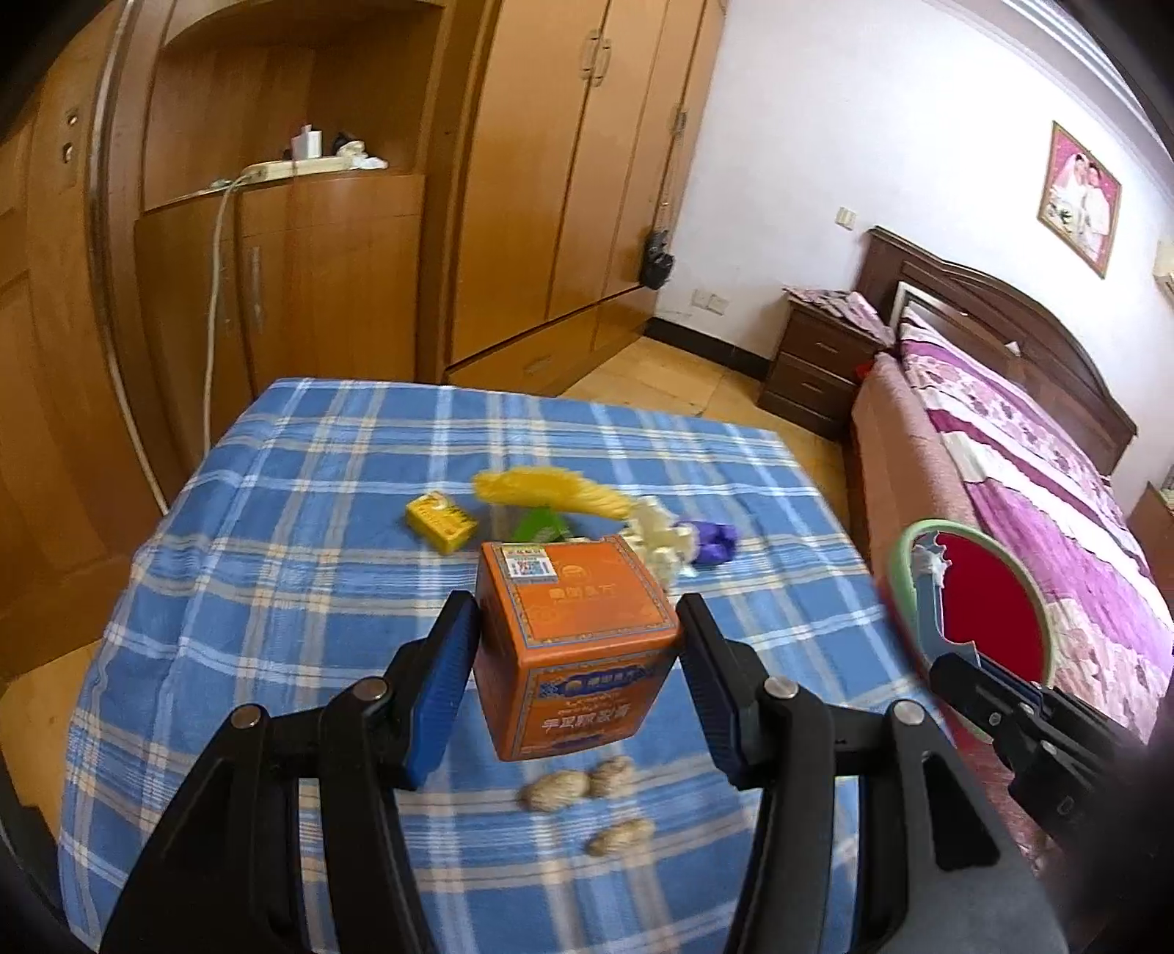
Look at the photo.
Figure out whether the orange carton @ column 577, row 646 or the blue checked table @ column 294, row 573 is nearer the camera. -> The orange carton, I think.
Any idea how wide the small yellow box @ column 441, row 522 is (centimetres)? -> Something like 3.0 cm.
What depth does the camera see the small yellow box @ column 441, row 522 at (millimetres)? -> It's roughly 274 mm from the lens.
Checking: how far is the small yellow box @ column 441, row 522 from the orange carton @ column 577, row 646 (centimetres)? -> Best guess: 20.0 cm.
